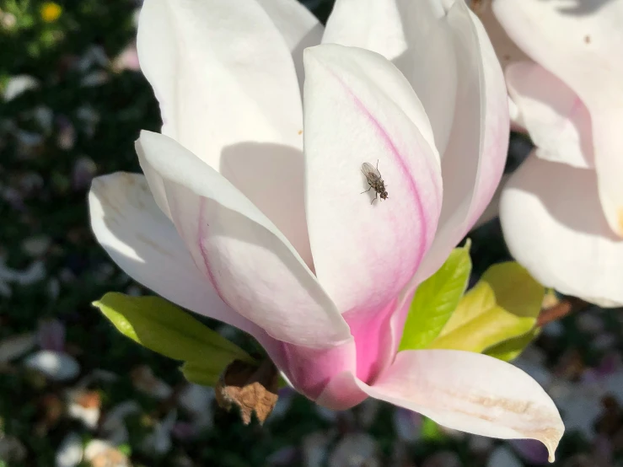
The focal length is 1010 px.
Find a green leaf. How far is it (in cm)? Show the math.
Location: (169, 330)
Endpoints: (94, 303), (253, 362)
Apparent span = √((253 − 94)² + (362 − 303)²) = 170 px
Real span ≈ 4.0 cm
Distance from the camera = focal length × real span ÷ apparent span = 1010 × 4.0 ÷ 170 = 23.8 cm
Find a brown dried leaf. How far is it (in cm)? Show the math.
Location: (249, 389)
Endpoints: (216, 386), (276, 391)
Apparent span = √((276 − 216)² + (391 − 386)²) = 60 px
Real span ≈ 1.4 cm
Distance from the camera = focal length × real span ÷ apparent span = 1010 × 1.4 ÷ 60 = 23.6 cm
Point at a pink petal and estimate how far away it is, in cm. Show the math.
Location: (337, 179)
Endpoints: (352, 47), (375, 313)
Apparent span = √((375 − 352)² + (313 − 47)²) = 267 px
Real span ≈ 4.8 cm
Distance from the camera = focal length × real span ÷ apparent span = 1010 × 4.8 ÷ 267 = 18.2 cm
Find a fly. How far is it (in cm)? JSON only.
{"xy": [374, 180], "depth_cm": 18.1}
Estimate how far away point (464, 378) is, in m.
0.205
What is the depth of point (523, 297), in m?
0.254
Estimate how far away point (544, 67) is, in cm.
23.3
